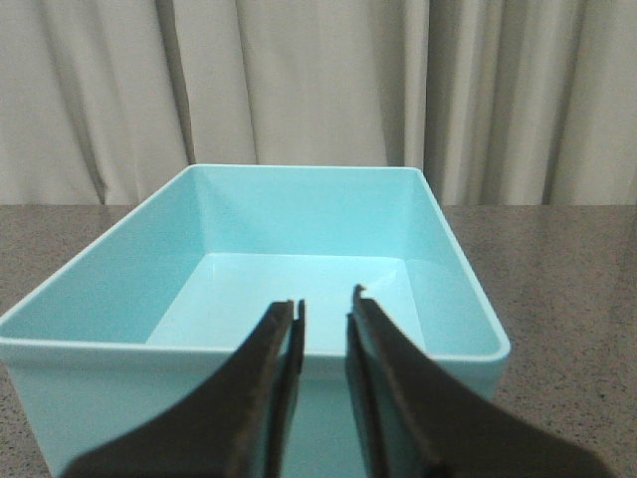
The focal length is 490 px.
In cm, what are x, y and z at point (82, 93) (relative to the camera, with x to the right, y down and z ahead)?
(-31.5, -16.4, 65.4)

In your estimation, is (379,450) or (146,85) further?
(146,85)

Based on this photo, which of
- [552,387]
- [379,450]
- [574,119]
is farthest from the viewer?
[574,119]

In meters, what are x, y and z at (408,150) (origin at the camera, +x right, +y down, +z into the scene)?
(0.125, -0.092, 0.682)

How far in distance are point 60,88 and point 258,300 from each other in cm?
42.6

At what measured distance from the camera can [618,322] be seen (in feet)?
1.351

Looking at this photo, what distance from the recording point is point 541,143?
0.676m

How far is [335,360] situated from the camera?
21.0 cm

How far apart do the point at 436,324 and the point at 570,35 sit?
1.626ft

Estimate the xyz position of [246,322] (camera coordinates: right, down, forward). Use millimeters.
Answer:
(-62, 89, 412)

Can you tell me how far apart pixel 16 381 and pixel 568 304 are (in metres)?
0.422

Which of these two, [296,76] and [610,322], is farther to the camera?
[296,76]

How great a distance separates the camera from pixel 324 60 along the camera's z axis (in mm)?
626

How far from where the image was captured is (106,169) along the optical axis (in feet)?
2.258

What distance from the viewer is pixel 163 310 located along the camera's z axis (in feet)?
1.385

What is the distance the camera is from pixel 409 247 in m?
0.489

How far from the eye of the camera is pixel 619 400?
32.4 cm

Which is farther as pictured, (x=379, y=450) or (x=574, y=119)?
(x=574, y=119)

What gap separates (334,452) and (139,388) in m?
0.096

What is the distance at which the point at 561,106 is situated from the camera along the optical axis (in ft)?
2.221

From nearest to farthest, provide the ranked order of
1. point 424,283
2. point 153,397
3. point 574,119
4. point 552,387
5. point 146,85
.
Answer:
point 153,397, point 552,387, point 424,283, point 146,85, point 574,119

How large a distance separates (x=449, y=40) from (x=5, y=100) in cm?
59.4

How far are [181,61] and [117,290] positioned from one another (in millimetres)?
379
